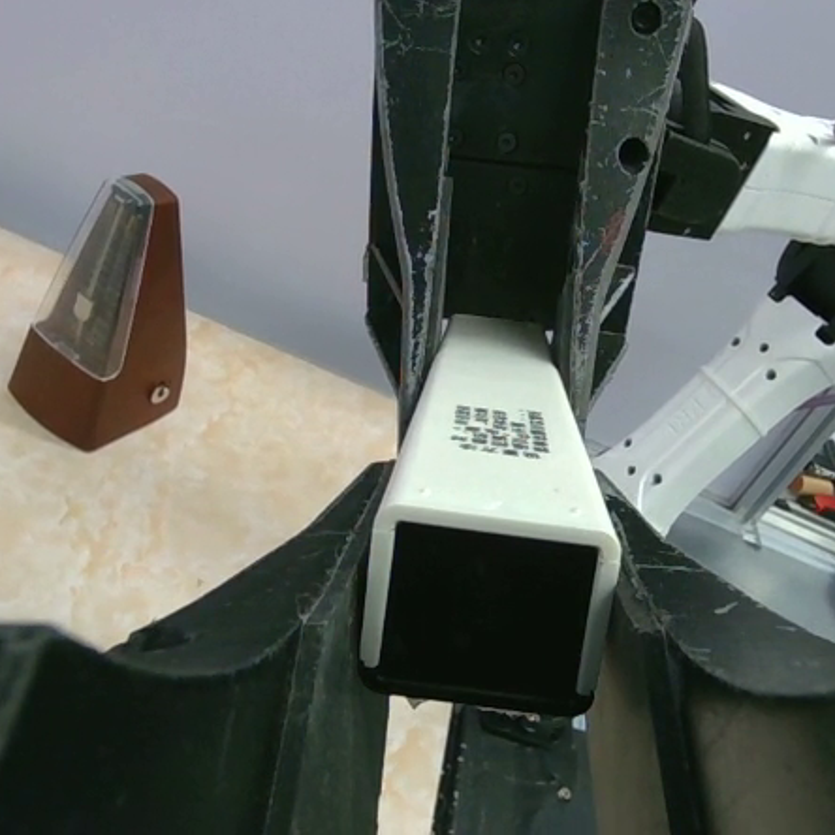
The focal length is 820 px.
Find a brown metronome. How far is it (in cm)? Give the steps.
Pixel: (96, 382)
Edge pixels: (66, 439), (178, 215)
Apparent size = √((178 - 66)² + (439 - 215)²) = 250 px
Actual size ≈ 19.4 cm
Distance from the camera = focal length × actual size / apparent size = 820 × 19.4 / 250 = 63.6 cm
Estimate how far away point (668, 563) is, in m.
0.098
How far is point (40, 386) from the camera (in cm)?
61.5
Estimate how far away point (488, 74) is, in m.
0.216
